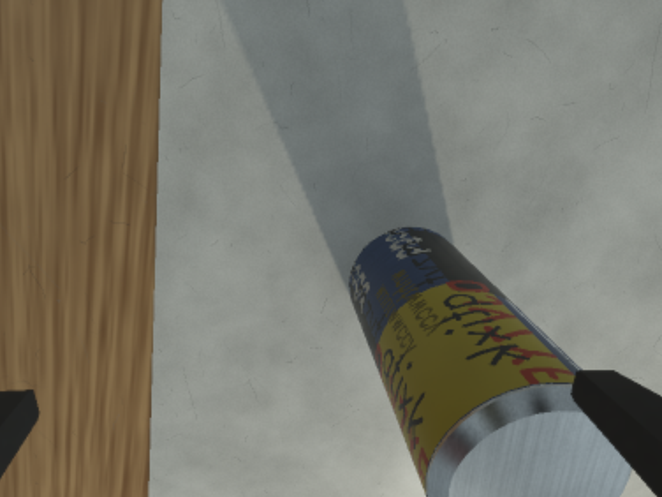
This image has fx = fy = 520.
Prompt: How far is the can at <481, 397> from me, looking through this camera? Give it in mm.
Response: about 122 mm

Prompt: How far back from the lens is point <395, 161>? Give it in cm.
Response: about 23.2 cm

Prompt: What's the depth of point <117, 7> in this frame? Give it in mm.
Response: about 200 mm

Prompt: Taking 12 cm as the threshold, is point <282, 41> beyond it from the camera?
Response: yes

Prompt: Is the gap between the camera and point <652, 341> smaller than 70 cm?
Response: yes

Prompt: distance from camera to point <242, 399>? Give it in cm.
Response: about 26.2 cm

